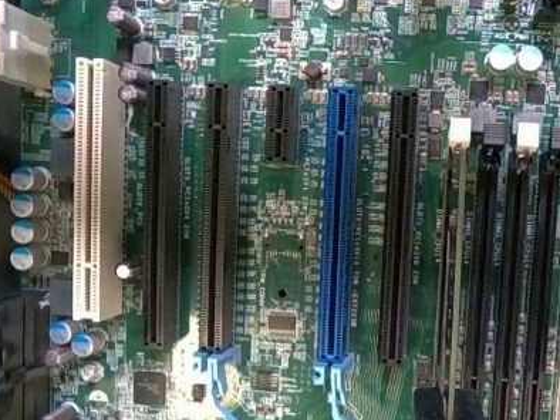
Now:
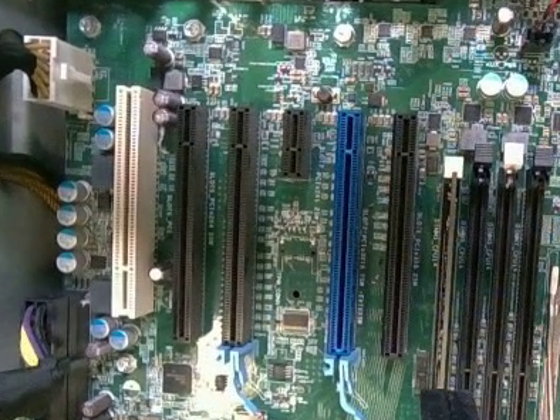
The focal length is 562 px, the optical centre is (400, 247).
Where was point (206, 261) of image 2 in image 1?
[181, 257]
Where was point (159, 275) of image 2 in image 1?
[128, 273]
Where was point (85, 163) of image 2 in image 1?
[44, 146]
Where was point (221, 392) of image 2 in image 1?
[198, 403]
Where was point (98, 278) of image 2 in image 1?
[60, 276]
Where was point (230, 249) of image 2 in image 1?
[208, 244]
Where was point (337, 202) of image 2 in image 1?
[328, 190]
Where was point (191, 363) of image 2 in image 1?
[165, 371]
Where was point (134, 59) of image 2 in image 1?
[98, 29]
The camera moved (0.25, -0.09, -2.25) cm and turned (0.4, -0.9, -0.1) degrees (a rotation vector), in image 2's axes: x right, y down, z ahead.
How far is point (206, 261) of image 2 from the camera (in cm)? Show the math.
In image 1: (181, 257)
Lens distortion: small
With the camera's turn undone = (181, 257) rotated by (-0.4, 0.9, 0.1) degrees = (191, 260)
Parallax in x = 191 − 206 = -15 px
Pixels from centre = 191 − 400 = -209 px
Depth = (focal length × move right − pixels from centre × move ahead) ÷ parallax = (562 × 0.25 − (-209) × (-2.25)) ÷ (-15) = (140.5 − 470.25) ÷ (-15) = -329.75 ÷ (-15) = 22.0 cm
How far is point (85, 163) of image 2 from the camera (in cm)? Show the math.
In image 1: (44, 146)
Lens distortion: small
With the camera's turn undone = (44, 146) rotated by (-0.4, 0.9, 0.1) degrees = (57, 150)
Parallax in x = 57 − 85 = -28 px
Pixels from centre = 57 − 400 = -343 px
Depth = (focal length × move right − pixels from centre × move ahead) ÷ parallax = (562 × 0.25 − (-343) × (-2.25)) ÷ (-28) = (140.5 − 771.75) ÷ (-28) = -631.25 ÷ (-28) = 22.5 cm
